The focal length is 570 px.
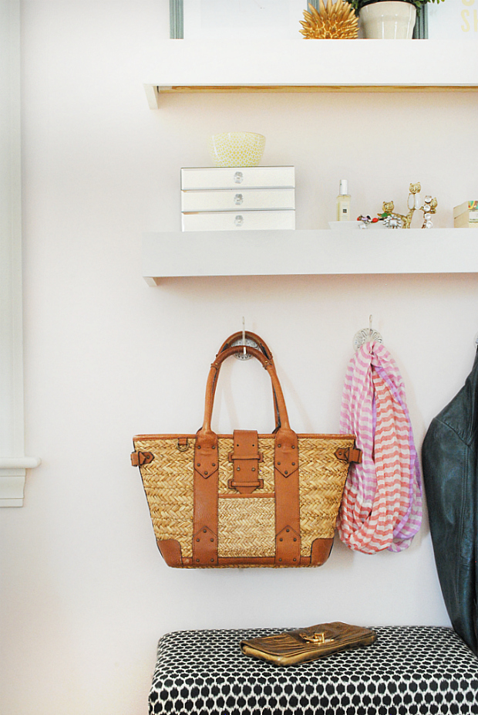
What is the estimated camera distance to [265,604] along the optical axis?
143cm

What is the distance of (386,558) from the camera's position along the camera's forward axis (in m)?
1.44

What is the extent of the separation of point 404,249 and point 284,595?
88cm

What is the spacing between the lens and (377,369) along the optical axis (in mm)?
1387

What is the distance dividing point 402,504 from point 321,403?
30 centimetres

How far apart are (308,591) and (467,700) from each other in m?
0.41

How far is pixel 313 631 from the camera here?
131 centimetres

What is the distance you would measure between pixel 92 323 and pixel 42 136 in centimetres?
48

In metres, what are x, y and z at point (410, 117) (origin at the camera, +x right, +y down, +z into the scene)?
(0.44, -0.61, 1.46)

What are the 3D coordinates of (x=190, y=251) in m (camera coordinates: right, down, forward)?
(-0.11, -0.23, 1.26)

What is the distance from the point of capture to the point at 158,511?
4.25 feet

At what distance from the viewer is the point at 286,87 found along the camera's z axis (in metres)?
1.42

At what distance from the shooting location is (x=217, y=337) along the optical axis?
1437mm

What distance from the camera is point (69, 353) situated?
4.69 ft

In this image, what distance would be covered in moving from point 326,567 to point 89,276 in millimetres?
940

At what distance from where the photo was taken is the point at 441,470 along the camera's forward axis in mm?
1378

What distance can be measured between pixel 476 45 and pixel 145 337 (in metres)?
1.01

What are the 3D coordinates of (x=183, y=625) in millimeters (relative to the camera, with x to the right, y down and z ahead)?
(-137, 662, 1423)
